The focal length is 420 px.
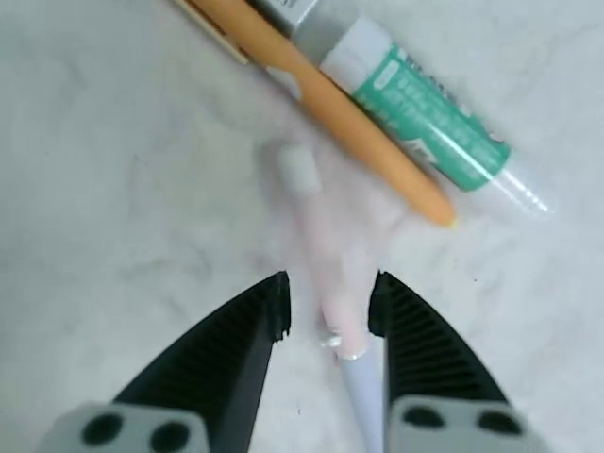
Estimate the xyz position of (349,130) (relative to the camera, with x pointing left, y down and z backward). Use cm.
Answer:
(-1.2, -2.9, -12.9)

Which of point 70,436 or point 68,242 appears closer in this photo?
point 70,436

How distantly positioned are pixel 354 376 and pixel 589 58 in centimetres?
13.7

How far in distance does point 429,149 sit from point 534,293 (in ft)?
0.24

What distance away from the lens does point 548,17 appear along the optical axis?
0.464 feet

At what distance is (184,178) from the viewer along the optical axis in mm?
135

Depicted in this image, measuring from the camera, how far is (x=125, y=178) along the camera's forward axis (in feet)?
0.43

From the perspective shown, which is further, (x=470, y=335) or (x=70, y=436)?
(x=470, y=335)

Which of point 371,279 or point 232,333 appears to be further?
point 371,279

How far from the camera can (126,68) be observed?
12.7 centimetres

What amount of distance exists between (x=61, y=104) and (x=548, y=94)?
0.513 feet

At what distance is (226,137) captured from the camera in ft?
0.44

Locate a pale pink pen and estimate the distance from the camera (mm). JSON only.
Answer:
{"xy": [321, 244], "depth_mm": 142}

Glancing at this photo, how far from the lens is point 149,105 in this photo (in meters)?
0.13

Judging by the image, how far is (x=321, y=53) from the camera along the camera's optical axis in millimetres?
132

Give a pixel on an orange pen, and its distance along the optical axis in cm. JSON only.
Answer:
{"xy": [340, 123], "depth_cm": 12.8}

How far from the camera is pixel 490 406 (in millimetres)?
86

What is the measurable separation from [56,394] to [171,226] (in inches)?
2.69

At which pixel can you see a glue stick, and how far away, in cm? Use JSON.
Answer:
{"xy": [425, 105], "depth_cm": 12.2}

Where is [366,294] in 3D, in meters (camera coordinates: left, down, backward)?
(-0.020, 0.024, -0.149)
